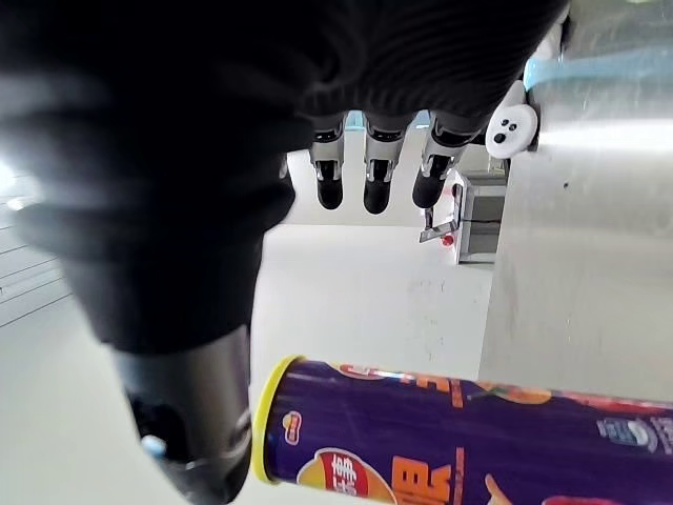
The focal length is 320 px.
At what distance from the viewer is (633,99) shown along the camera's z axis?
0.199m

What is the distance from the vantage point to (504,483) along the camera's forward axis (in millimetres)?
93

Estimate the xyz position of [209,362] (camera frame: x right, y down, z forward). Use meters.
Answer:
(-0.024, 0.020, 0.063)

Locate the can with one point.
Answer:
(453, 430)

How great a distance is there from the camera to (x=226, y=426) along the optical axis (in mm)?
71

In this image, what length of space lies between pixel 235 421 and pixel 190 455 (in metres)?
0.011

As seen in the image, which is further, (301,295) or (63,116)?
(301,295)

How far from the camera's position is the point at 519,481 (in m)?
0.092

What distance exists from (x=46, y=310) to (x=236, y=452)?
6.877 feet

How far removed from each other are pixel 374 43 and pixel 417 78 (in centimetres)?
1.5

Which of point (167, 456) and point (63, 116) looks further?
point (167, 456)

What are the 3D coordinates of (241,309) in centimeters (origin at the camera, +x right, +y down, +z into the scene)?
(-1.7, 0.9, 6.4)

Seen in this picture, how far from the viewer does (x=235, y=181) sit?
0.051 meters

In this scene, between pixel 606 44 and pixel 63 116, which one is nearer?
pixel 63 116

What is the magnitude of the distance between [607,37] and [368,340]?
108.3 centimetres

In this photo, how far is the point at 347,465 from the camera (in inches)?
4.04

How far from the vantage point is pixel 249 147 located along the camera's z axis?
0.050m

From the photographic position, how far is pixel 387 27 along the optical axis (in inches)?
2.38
